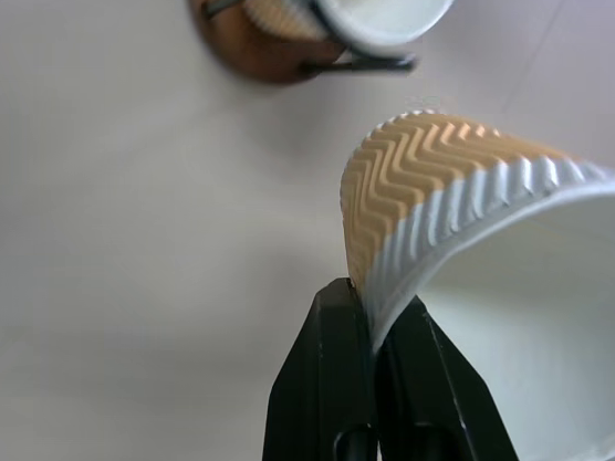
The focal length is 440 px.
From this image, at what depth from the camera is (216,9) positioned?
9.42 inches

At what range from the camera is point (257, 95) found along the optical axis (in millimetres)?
273

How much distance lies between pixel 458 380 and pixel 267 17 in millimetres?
239

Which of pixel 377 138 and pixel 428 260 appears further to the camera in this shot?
pixel 377 138

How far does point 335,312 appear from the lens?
0.072 meters

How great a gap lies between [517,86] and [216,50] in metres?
0.270

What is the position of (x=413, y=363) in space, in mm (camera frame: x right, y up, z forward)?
(16, -20, 65)

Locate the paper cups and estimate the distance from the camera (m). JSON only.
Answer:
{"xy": [448, 181], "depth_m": 0.069}

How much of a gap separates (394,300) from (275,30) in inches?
9.05

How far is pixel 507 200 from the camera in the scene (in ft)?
0.204

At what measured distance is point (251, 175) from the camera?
0.287 m

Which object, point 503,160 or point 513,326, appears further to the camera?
point 513,326

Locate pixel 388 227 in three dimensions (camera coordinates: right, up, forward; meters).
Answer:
(0.014, 0.001, 0.074)

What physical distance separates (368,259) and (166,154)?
0.211 m

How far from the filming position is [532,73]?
1.263 ft

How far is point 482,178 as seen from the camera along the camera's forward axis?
6.6 cm

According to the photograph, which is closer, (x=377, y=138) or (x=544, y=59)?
(x=377, y=138)

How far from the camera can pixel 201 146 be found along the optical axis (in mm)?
267
